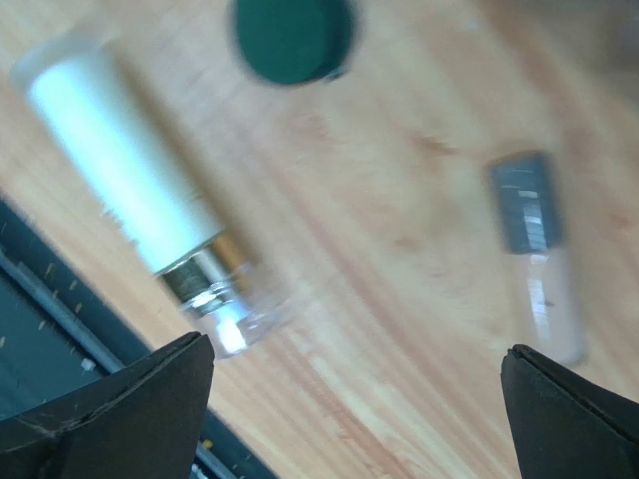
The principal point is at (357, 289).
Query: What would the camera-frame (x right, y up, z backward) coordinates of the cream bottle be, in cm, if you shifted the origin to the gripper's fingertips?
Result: [-11.2, 8.0, -9.7]
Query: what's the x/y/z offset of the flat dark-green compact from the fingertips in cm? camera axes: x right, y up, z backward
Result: [-3.0, 13.6, -9.6]
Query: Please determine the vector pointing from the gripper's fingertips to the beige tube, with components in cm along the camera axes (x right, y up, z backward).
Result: [9.5, 3.1, -11.1]
